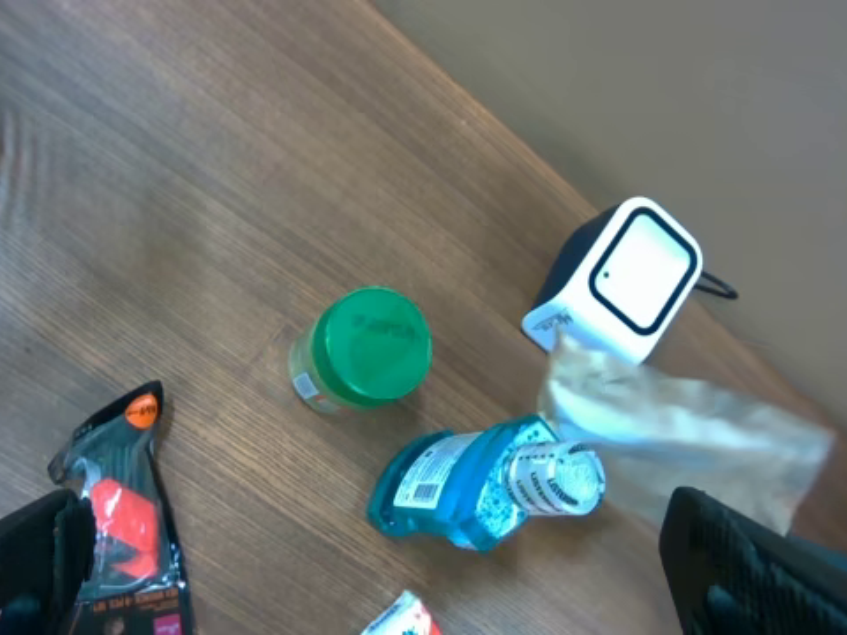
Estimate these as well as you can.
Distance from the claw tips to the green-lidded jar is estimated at 224 mm.
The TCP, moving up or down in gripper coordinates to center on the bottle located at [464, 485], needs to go 123 mm down.
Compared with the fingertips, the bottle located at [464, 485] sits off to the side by 43 mm right.
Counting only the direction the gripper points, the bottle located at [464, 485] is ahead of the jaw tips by 144 mm.
